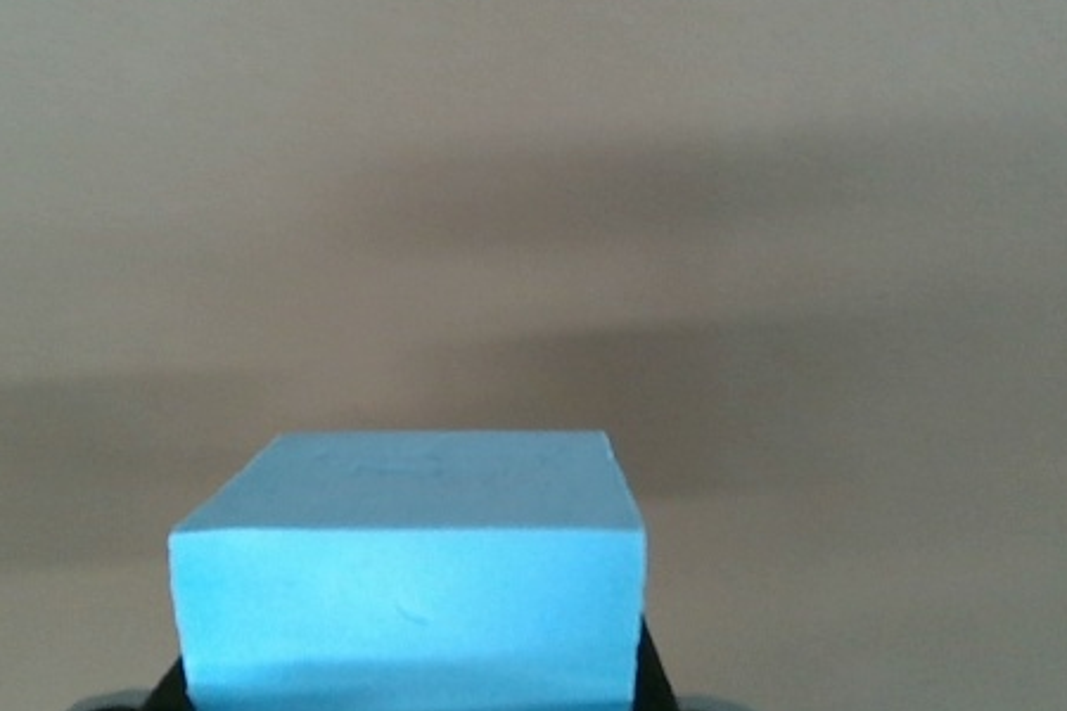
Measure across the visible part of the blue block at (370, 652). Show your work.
Real size ≈ 5.8 cm
Edge pixels: (183, 652), (634, 652)
Size in the image = 634 - 183 = 451 px
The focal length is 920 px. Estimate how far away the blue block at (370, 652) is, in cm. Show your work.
Depth = focal length × real size / size in the image = 920 × 5.8 / 451 = 11.8 cm
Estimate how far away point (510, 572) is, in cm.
11.4
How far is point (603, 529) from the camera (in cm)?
11.4
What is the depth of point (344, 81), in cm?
27.3
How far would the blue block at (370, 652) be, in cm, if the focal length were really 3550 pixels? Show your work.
Depth = focal length × real size / size in the image = 3550 × 5.8 / 451 = 45.7 cm
